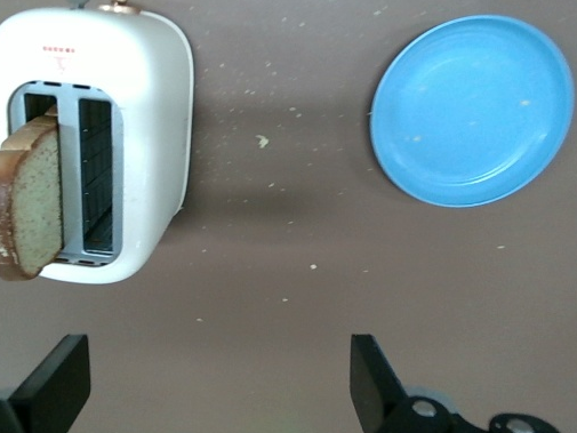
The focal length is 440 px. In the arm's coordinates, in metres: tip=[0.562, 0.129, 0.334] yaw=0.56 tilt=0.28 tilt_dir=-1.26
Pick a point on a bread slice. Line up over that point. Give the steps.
Bread slice: at (21, 176)
Where the gripper would land: (260, 123)
Offset right in the image ≈ -0.148 m
Offset up in the image ≈ 0.017 m (as if seen from straight overhead; perspective puts the point's pixel below the landing spot)
Image right, in the arm's axes = (cos(yaw), sin(yaw)) = (cos(0.56), sin(0.56)) = (0.847, 0.531)
Image up, in the arm's axes = (-sin(yaw), cos(yaw)) = (-0.531, 0.847)
Move = offset right * image right + offset up * image up = -0.148 * (0.847, 0.531) + 0.017 * (-0.531, 0.847) = (-0.134, -0.064) m
New position = tip + move = (0.562, 0.129) + (-0.134, -0.064) = (0.428, 0.065) m
Length of the move = sqrt((-0.134)^2 + (-0.064)^2) = 0.148 m
Lined up before moving (within 0.02 m)? 0.148 >= 0.02, so no
